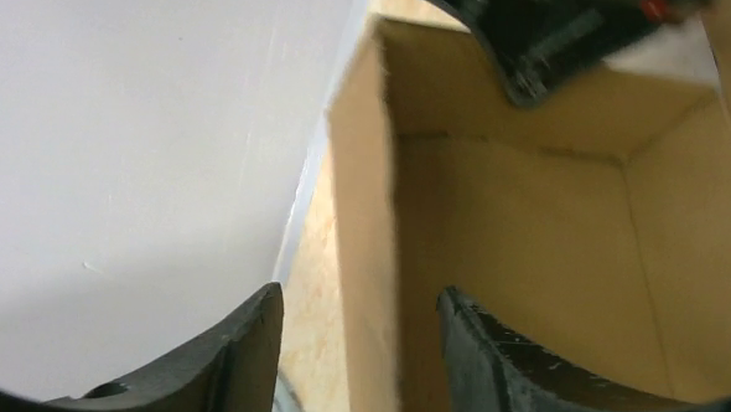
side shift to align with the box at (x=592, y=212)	right 12.1 cm
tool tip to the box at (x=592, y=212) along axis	9.5 cm
